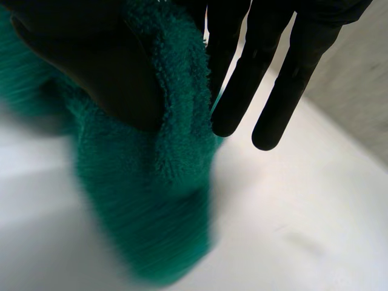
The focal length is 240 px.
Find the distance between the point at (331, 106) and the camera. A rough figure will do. 0.61 m
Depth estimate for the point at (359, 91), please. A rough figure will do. 0.57 m
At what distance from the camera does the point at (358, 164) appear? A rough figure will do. 0.44 m
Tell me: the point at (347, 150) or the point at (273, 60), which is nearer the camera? the point at (347, 150)
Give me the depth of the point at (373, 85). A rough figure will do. 0.55 m
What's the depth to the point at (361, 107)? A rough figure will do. 0.57 m
